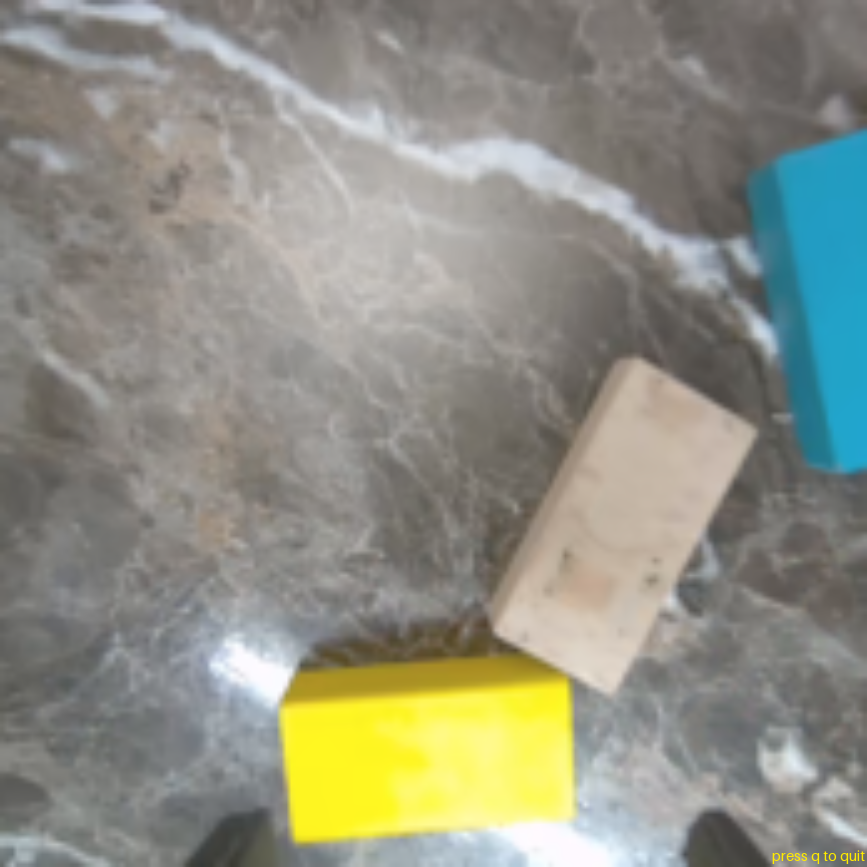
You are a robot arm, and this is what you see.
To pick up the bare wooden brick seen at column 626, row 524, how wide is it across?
1.2 inches
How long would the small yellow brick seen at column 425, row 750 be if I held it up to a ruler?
2.3 inches
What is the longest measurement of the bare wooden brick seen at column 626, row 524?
2.3 inches
